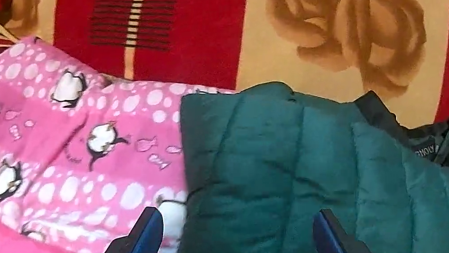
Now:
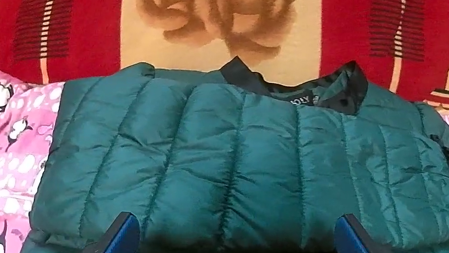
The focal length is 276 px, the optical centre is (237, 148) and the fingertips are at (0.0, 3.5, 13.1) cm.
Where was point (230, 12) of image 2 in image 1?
[369, 41]
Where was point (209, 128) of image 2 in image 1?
[387, 182]
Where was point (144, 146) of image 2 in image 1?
[329, 195]
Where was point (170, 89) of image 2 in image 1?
[337, 126]
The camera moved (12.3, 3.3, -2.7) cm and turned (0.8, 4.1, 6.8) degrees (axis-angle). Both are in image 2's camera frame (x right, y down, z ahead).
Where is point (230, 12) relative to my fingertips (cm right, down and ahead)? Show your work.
Match in image 1: (369, 41)
Lens distortion: too large to triangulate
Depth by eye ≈ 30.9 cm
Right of the camera ≈ -0.8 cm
Down from the camera ≈ -16.6 cm
From the fingertips = (right, down, depth) − fingertips = (-0.8, -16.6, 30.9) − (0.0, 3.5, 13.1) = (-0.8, -20.1, 17.8) cm
Between the fingers? no
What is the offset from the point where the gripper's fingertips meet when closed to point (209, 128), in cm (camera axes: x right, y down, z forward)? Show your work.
Match in image 1: (387, 182)
Lens distortion: too large to triangulate
Depth by eye ≈ 21.7 cm
Right of the camera = (x − centre x) × depth ÷ focal length = (209 − 237) × 21.7 ÷ 276 = -2.2 cm
Down from the camera = (y − centre y) × depth ÷ focal length = (128 − 148) × 21.7 ÷ 276 = -1.6 cm
From the fingertips = (right, down, depth) − fingertips = (-2.2, -1.6, 21.7) − (0.0, 3.5, 13.1) = (-2.2, -5.1, 8.6) cm
Between the fingers? no
